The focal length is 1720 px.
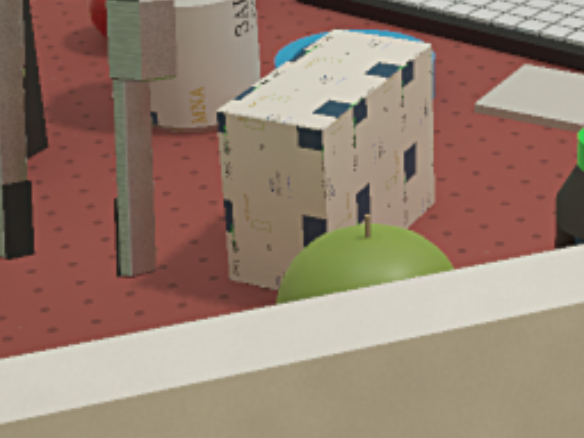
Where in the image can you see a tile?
[553,99]

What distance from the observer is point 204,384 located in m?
0.289

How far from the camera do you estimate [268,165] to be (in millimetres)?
820

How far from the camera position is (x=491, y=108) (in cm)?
102.8

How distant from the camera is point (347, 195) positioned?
83.2cm

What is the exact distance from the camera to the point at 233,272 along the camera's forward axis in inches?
33.84

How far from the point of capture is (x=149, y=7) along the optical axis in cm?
61.7

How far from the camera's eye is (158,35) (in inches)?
24.50

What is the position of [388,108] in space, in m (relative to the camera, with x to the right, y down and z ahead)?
(0.048, -0.055, 0.855)

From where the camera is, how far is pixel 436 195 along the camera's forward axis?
3.076 feet
